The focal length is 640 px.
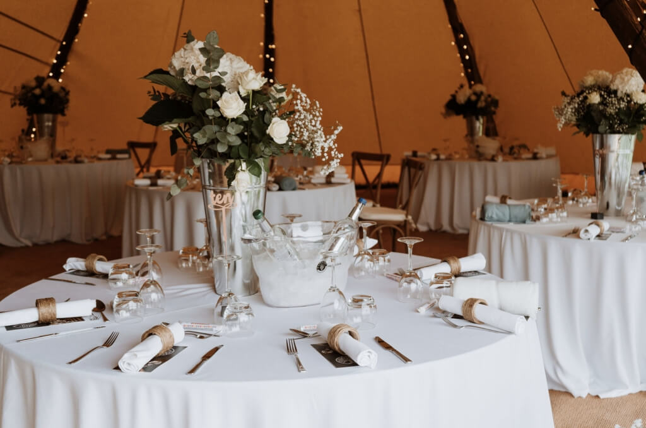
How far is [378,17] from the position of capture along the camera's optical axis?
9609 mm

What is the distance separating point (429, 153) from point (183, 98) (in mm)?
6369

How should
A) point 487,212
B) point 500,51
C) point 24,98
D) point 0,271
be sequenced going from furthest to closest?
point 500,51, point 24,98, point 0,271, point 487,212

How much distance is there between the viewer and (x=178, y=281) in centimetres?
234

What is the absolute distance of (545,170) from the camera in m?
7.70

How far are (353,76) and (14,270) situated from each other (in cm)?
602

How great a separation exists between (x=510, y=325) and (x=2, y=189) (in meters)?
6.64

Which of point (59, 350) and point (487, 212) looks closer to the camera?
point (59, 350)

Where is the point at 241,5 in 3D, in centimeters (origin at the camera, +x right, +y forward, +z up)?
(-123, 970, 315)

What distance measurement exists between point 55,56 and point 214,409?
29.5ft

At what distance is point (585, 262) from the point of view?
3027mm

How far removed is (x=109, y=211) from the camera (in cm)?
763

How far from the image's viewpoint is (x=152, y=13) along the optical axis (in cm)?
940

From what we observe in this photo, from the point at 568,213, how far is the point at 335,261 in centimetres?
245

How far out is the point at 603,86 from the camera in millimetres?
3535

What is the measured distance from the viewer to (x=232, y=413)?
144 cm

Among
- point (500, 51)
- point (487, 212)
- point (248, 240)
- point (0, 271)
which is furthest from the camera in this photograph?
point (500, 51)

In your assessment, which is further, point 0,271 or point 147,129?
point 147,129

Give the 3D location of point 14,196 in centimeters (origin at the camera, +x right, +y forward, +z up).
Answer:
(-338, 705, 19)

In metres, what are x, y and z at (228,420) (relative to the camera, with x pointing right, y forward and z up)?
(-0.21, 1.44, -0.46)

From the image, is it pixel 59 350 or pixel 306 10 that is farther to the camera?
pixel 306 10

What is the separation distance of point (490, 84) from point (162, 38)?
502 cm

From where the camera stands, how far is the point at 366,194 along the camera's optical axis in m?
10.3
